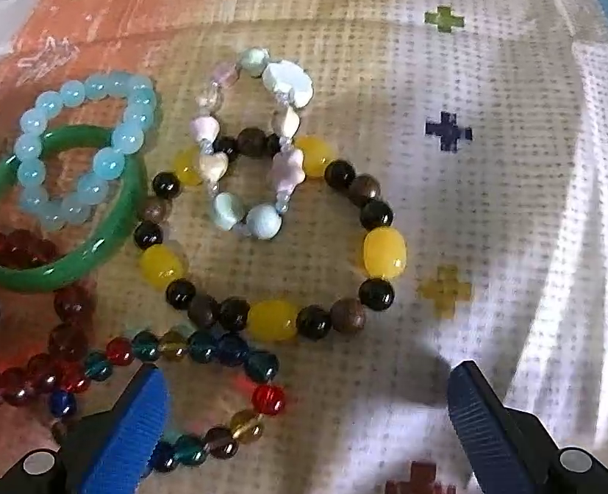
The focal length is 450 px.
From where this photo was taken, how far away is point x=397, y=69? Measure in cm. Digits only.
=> 15.5
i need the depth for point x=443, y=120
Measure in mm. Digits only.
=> 145
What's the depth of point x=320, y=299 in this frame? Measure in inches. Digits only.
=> 5.0
